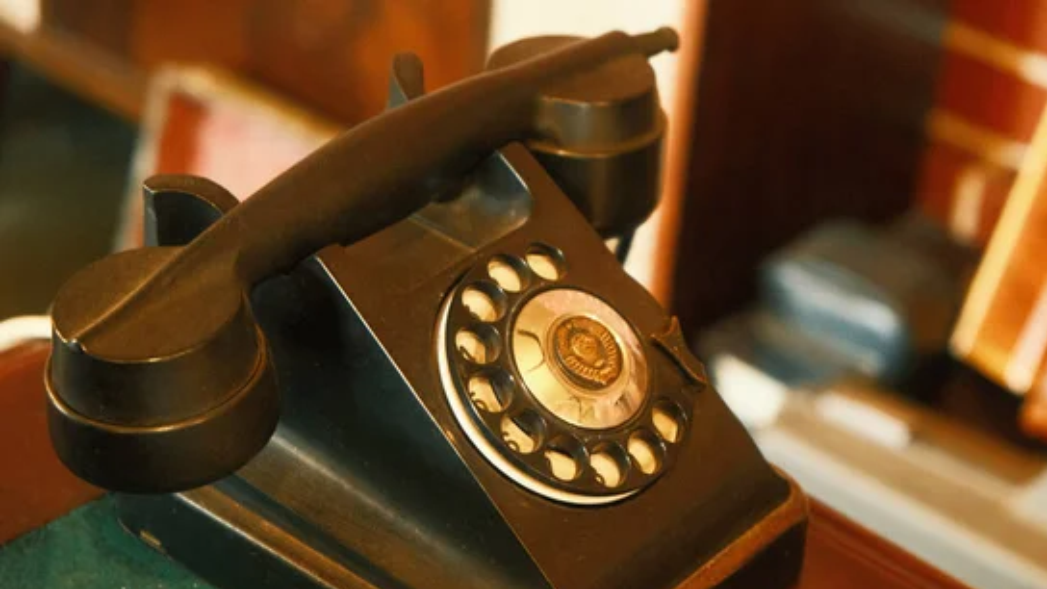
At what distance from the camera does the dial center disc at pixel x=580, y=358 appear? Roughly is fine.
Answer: That's 70 cm.
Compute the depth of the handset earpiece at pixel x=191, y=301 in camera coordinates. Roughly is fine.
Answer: The camera is 64 cm from the handset earpiece at pixel x=191, y=301.
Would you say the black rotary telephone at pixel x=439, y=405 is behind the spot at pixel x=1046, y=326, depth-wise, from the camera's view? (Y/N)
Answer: N
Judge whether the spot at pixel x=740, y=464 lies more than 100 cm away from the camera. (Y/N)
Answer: N
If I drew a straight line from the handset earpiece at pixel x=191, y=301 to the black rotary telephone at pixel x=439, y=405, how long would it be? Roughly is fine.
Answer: Best guess: 8 cm.
